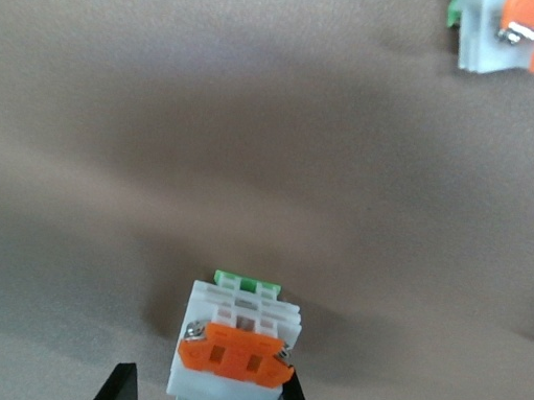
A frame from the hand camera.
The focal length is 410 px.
**length the orange block at [234, 353] please**
Best guess, 1.4 inches.

